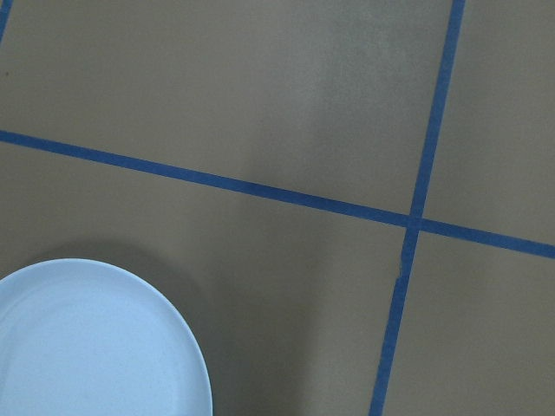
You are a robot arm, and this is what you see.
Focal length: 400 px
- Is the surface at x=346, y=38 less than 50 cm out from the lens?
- yes
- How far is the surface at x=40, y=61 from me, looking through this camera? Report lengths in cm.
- 36.3 cm
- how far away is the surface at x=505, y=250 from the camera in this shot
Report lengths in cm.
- 31.2 cm
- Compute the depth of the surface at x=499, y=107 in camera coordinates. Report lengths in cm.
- 32.1 cm
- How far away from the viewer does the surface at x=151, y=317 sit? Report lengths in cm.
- 32.5 cm
